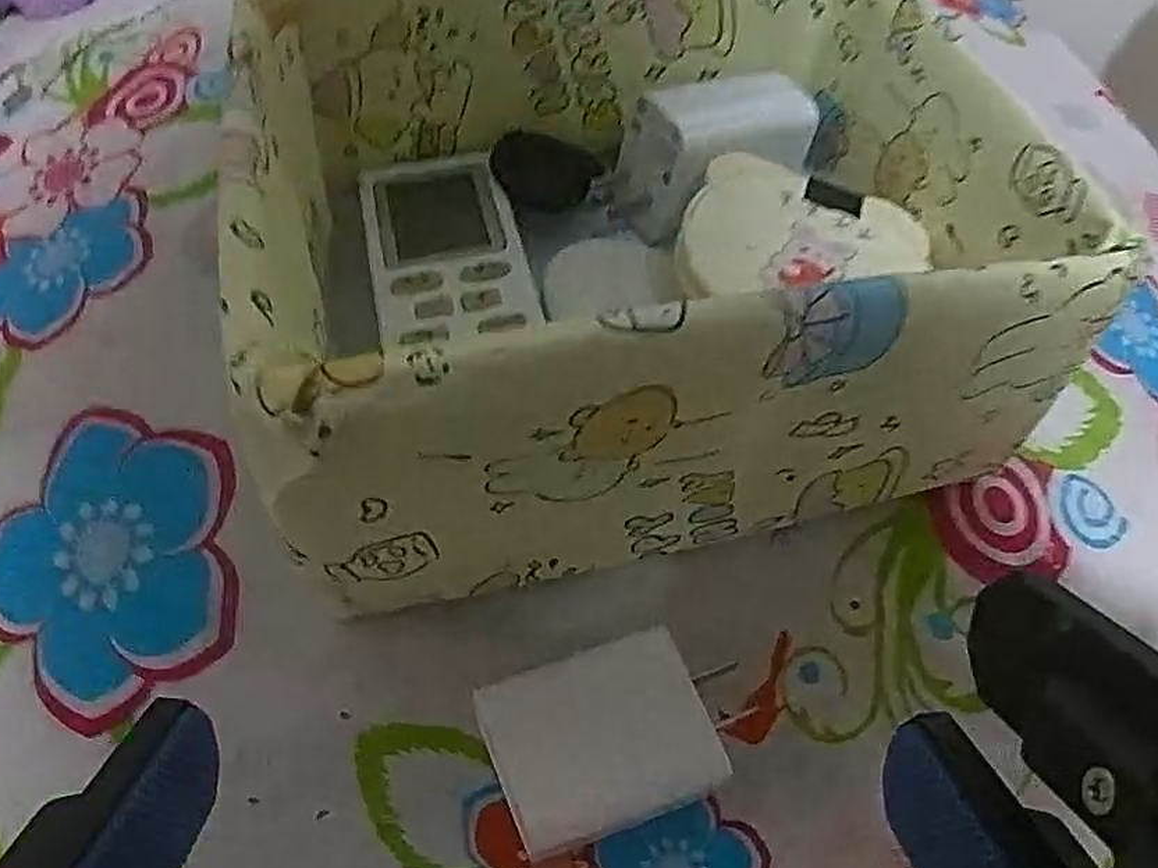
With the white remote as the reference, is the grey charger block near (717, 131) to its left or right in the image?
right
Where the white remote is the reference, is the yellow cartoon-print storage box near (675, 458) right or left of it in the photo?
right
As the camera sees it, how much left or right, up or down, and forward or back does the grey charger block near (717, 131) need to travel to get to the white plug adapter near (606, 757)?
left by 3.8 centimeters, then down by 16.0 centimeters, then back by 6.5 centimeters
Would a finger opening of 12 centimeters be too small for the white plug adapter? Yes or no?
no
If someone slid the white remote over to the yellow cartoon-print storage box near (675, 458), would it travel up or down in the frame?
down
